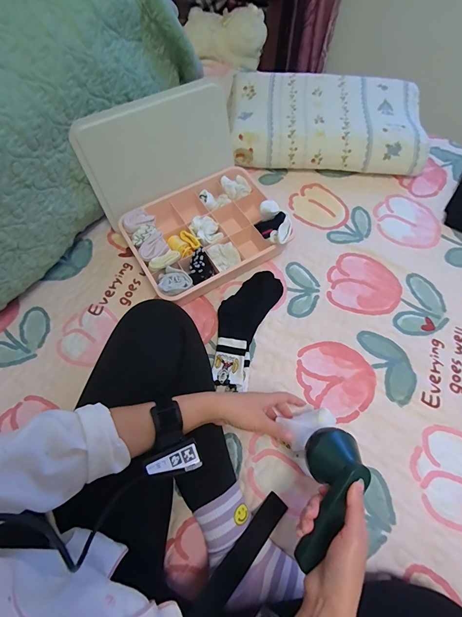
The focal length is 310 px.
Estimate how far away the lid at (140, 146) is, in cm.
62.2
